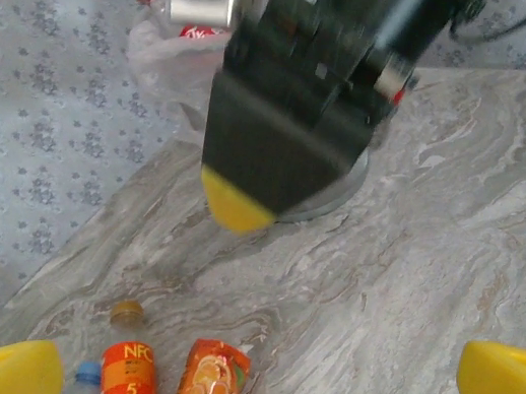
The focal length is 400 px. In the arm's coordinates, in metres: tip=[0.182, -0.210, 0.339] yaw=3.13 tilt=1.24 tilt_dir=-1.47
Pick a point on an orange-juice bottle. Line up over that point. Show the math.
Orange-juice bottle: at (128, 384)
Going straight down, the gripper lands: below the image
Offset right in the image ≈ -0.226 m
Offset up in the image ≈ 0.117 m
Image right, in the arm's axes = (cos(yaw), sin(yaw)) = (cos(3.13), sin(3.13)) = (-1.000, 0.012)
Image up, in the arm's axes = (-sin(yaw), cos(yaw)) = (-0.012, -1.000)
Move = offset right × image right + offset up × image up = -0.226 × (-1.000, 0.012) + 0.117 × (-0.012, -1.000) = (0.225, -0.120) m
Goal = tip + move = (0.182, -0.210) + (0.225, -0.120) = (0.407, -0.330) m
Distance to move = √(0.225² + (-0.120)²) = 0.255 m
Lined up before the move (within 0.02 m)? 0.255 ≥ 0.02, so no
